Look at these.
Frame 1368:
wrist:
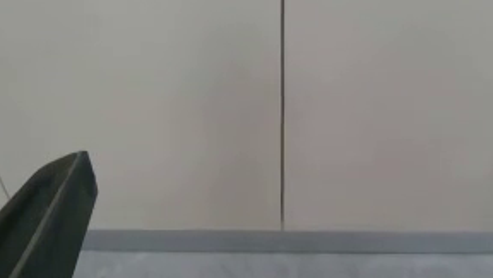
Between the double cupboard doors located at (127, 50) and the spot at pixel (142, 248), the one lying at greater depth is the spot at pixel (142, 248).
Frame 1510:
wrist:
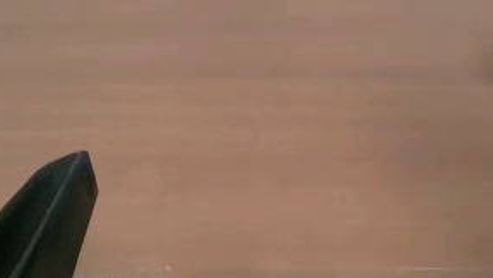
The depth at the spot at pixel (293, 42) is 63.1 centimetres.
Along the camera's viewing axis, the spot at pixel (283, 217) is 41.2 centimetres out.
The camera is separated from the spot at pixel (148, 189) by 44.0 centimetres.
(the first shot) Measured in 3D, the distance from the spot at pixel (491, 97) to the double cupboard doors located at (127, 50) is 45.5 centimetres.
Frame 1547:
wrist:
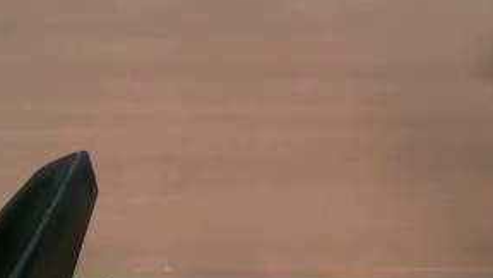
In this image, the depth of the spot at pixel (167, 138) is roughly 49.0 centimetres.
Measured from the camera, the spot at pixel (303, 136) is 48.6 centimetres away.
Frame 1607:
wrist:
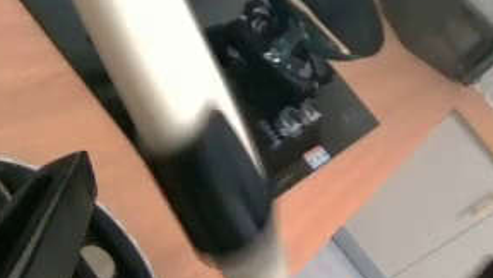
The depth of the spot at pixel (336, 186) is 92.7 centimetres.
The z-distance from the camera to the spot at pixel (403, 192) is 215.6 centimetres.
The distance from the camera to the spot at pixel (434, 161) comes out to 207.5 centimetres.
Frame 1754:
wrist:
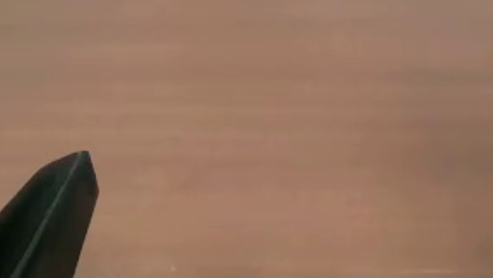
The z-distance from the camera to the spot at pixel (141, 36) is 65.2 centimetres.
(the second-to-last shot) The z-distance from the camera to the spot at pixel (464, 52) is 202.4 centimetres.
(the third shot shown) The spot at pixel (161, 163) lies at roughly 46.2 centimetres from the camera.
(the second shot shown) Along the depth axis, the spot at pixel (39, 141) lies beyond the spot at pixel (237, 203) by 7.0 centimetres.
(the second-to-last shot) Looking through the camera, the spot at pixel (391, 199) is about 218.8 centimetres away.
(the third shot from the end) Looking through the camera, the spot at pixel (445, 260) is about 37.3 centimetres away.
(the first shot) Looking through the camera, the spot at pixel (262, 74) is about 69.5 centimetres away.
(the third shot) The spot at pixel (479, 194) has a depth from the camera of 42.3 centimetres.
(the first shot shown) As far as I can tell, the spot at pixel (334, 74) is 69.2 centimetres from the camera.
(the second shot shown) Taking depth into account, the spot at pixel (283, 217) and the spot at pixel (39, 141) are 23.0 centimetres apart.
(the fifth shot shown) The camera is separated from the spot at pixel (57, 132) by 50.5 centimetres.
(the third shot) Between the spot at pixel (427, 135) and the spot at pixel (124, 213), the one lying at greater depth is the spot at pixel (427, 135).
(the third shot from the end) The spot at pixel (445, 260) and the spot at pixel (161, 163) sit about 23.3 centimetres from each other.
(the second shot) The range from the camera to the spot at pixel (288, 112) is 51.9 centimetres.
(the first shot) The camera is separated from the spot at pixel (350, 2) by 63.3 centimetres.
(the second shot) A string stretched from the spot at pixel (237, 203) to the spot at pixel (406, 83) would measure 23.6 centimetres.
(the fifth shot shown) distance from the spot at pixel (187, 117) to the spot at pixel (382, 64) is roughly 21.7 centimetres
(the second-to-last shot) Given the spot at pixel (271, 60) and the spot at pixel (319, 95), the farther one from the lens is the spot at pixel (319, 95).
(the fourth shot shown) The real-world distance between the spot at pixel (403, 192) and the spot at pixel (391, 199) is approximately 5.8 centimetres.
